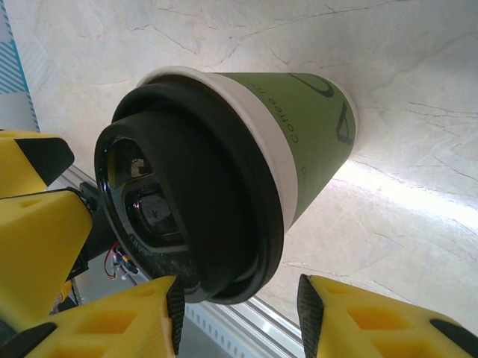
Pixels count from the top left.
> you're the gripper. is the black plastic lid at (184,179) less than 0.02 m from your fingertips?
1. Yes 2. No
2.
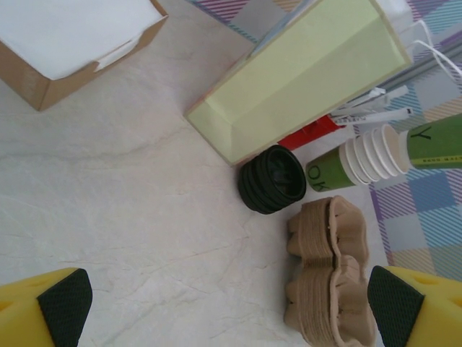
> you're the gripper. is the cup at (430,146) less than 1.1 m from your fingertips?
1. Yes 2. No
1.
